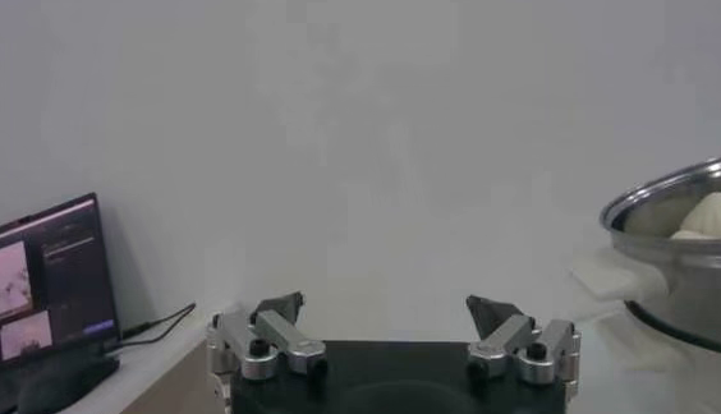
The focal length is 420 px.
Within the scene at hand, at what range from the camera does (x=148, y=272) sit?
2.471 feet

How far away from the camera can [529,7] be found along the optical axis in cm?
61.5

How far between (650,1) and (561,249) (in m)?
0.38

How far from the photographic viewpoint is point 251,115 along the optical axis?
2.293 feet

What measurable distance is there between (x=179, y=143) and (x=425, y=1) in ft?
1.53

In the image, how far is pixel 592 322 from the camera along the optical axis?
629mm

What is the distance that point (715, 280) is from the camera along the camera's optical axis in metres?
0.26

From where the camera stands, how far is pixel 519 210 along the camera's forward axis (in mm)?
646

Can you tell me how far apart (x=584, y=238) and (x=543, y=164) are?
0.13 meters

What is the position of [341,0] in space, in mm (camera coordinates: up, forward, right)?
(327, 659, -29)

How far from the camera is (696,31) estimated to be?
0.58 m

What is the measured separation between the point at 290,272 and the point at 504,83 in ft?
1.50

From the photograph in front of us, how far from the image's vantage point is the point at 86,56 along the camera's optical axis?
737mm

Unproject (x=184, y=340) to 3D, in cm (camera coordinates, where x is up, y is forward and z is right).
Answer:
(-18.2, 58.1, -24.0)

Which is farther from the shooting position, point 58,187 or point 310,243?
point 58,187

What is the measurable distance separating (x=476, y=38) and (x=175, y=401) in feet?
2.16

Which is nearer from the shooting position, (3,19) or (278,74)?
(278,74)

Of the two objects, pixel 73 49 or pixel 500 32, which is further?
pixel 73 49

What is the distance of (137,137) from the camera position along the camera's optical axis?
0.73 metres

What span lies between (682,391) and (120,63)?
87.3 centimetres

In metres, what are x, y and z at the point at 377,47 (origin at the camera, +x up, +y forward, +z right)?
(0.251, 0.656, 0.028)
